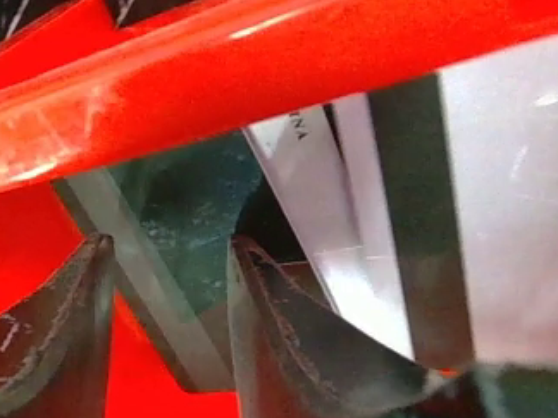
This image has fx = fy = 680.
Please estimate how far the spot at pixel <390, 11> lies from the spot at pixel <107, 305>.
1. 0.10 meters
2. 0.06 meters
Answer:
1.
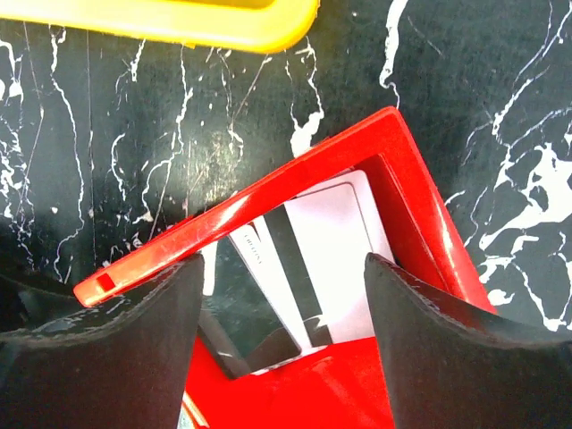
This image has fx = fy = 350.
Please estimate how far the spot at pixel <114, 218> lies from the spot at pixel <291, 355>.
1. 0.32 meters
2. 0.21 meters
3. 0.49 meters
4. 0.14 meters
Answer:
4.
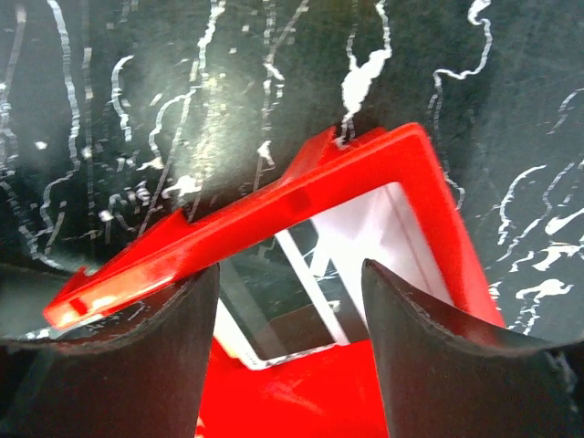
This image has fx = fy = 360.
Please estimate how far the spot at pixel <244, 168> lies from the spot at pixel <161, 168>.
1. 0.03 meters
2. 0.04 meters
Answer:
2.
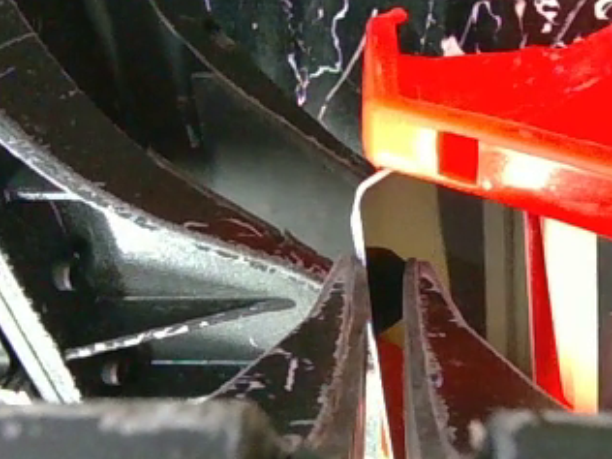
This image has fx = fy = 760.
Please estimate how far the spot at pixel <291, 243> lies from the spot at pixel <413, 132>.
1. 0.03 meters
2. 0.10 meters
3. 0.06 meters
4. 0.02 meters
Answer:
3.
